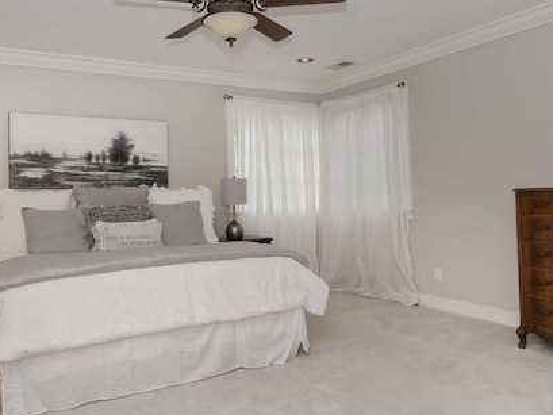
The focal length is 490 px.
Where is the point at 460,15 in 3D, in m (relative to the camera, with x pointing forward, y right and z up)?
(3.83, 1.41, 1.49)

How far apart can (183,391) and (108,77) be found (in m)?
3.17

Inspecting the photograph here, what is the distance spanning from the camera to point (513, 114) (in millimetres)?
4074

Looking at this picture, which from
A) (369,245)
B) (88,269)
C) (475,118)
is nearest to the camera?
(88,269)

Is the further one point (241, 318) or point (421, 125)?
point (421, 125)

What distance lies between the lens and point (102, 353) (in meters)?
2.71

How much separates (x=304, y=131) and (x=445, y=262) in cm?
221

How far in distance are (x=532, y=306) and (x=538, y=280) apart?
0.63 feet

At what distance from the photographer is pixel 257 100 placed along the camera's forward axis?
554cm

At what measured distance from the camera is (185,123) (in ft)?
16.8

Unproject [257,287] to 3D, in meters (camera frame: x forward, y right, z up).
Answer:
(3.24, -0.13, -0.52)

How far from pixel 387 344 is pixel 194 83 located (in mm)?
3233

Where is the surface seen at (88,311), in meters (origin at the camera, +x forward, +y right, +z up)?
(2.63, -1.03, -0.57)

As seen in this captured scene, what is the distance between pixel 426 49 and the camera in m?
4.63

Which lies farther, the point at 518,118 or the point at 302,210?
the point at 302,210

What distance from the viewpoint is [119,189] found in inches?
168

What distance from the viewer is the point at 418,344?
3721mm

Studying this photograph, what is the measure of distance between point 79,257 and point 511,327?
131 inches

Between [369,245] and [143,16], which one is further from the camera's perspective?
[369,245]

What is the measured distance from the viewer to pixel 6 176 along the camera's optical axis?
417 cm

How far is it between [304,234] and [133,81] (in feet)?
8.52

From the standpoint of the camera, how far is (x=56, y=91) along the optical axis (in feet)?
14.4

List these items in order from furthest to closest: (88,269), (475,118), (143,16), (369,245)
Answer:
1. (369,245)
2. (475,118)
3. (143,16)
4. (88,269)
